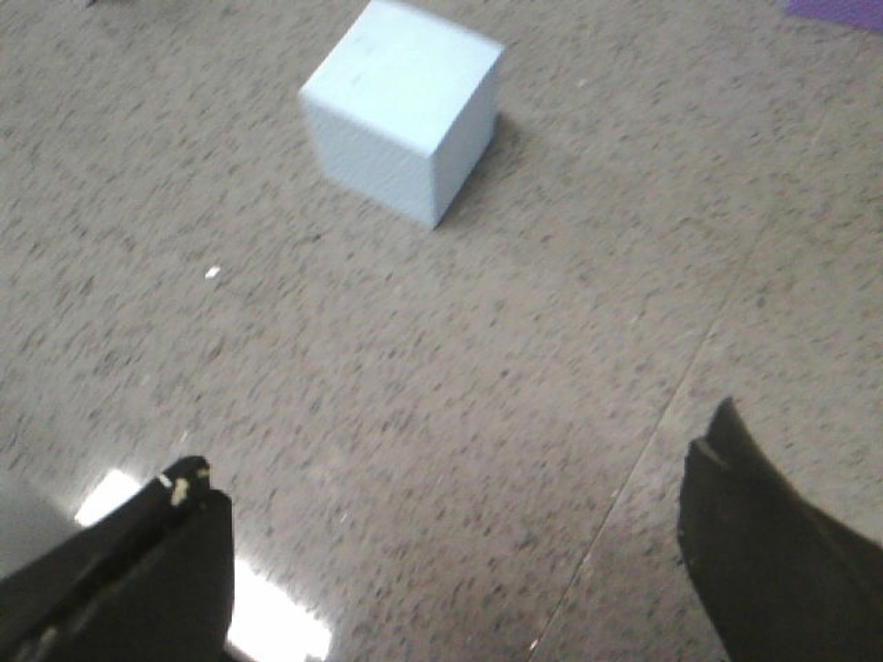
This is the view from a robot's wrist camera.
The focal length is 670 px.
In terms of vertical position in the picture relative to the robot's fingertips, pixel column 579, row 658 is further down.
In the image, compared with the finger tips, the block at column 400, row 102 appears higher.
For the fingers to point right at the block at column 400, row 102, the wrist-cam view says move up.
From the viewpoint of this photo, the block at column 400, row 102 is 26 cm away.
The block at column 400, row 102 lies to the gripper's left.
